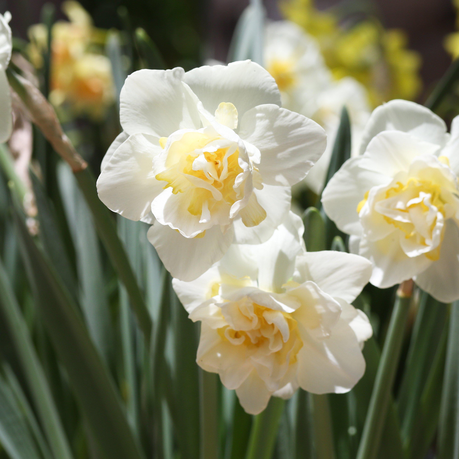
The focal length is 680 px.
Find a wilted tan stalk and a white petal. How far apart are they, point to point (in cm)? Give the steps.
Wilted tan stalk: pixel (46, 120), depth ≈ 26.9 cm
White petal: pixel (233, 86), depth ≈ 24.6 cm
Gap in the image plane ≈ 7.5 cm
Depth gap = 26.9 - 24.6 = 2.3 cm
Distance = √(gap in the image plane² + depth gap²) = √(7.5² + 2.3²) = 7.8 cm
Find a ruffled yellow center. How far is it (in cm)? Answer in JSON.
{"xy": [202, 170], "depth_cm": 22.9}
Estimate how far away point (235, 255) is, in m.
0.265
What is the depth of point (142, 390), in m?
0.398
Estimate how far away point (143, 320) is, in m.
0.316
